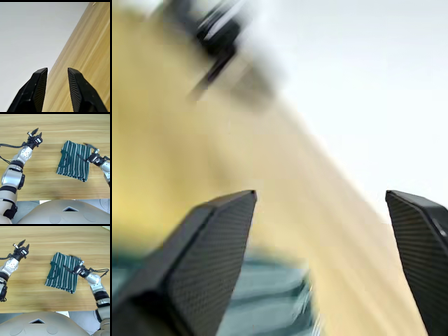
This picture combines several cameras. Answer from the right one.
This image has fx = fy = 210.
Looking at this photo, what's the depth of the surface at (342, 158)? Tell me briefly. It's 72.2 cm away.
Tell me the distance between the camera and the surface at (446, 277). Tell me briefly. Looks like 5.2 cm.
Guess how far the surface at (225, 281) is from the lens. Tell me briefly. Its depth is about 7.5 cm.
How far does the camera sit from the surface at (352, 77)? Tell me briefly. Approximately 73.7 cm.
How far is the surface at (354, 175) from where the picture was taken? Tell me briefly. It's roughly 69.4 cm from the lens.
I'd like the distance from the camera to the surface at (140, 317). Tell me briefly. Estimated at 4.8 cm.
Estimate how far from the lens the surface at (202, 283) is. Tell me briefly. Depth: 6.3 cm.
